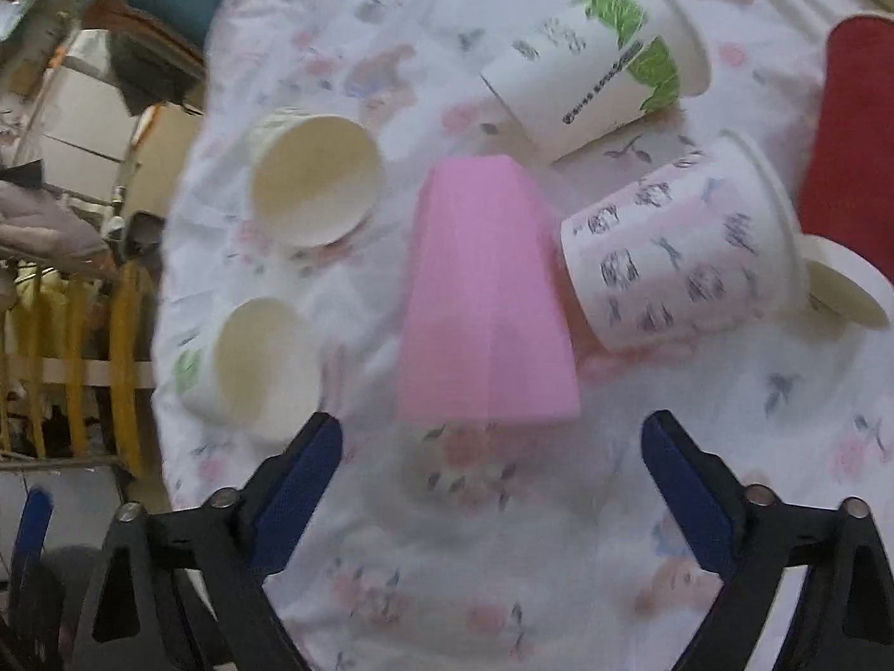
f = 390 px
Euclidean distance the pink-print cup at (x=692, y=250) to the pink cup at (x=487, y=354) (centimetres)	6.7
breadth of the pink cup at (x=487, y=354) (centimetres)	4.9
